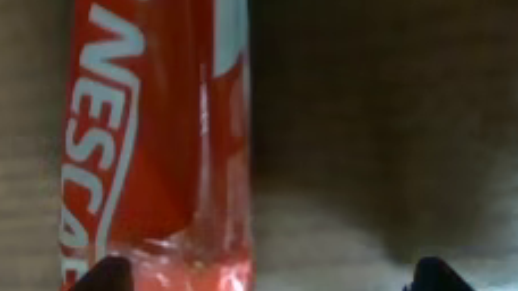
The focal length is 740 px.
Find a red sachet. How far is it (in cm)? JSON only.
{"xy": [155, 85], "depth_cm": 8.8}
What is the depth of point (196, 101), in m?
0.09
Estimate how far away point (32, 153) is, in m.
0.11
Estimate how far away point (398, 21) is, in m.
0.10
